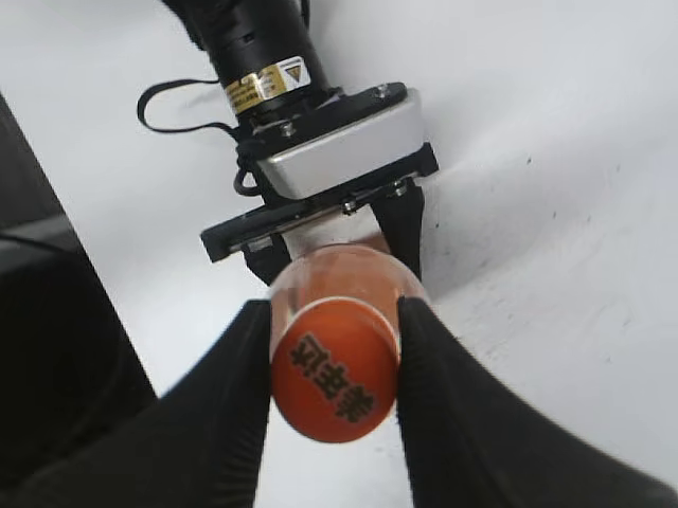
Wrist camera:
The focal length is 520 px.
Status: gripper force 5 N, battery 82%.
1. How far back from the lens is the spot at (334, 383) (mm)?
It's about 107 millimeters away.
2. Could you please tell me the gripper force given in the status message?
The gripper force is 5 N.
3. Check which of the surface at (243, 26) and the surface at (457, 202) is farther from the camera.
The surface at (457, 202) is farther.
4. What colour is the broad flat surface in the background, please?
The broad flat surface is white.
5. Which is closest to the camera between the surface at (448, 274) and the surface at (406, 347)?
The surface at (406, 347) is nearer the lens.
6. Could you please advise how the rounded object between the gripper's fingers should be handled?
Grip its sides gently and evenly.
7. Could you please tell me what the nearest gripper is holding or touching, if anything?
Its fingers are on either side of a rounded object with a printed end, and they appear to be holding it.
